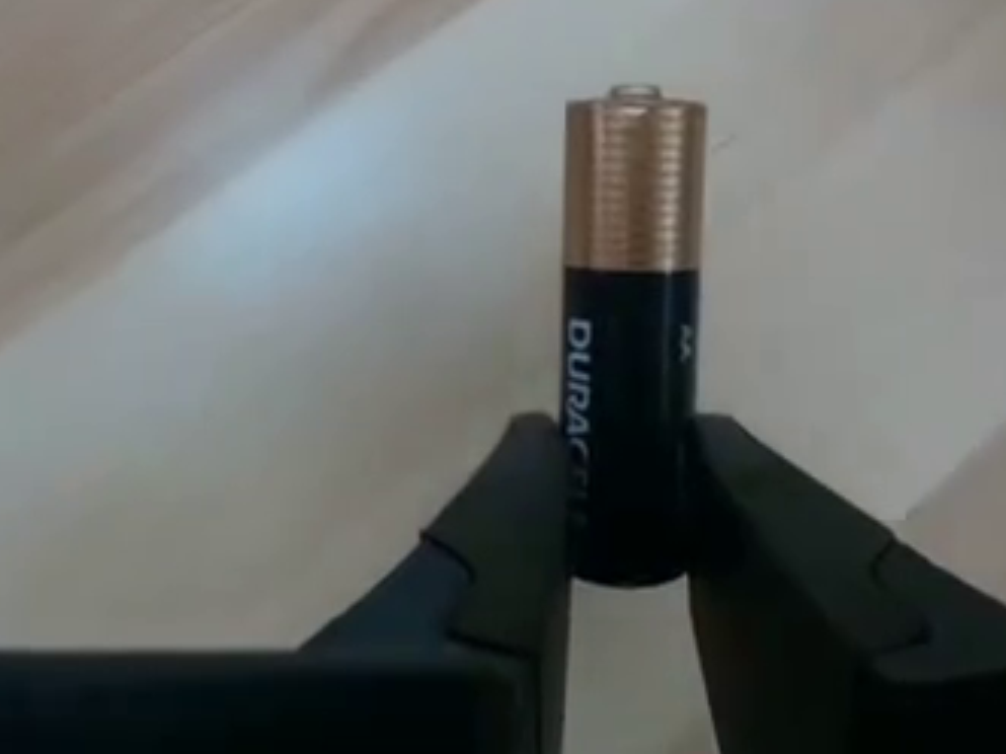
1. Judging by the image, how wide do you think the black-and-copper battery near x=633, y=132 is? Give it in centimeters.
1.3 cm.
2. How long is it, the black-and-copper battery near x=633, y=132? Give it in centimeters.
4.8 cm.
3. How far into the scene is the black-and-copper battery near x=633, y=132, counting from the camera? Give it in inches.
3.7 in.
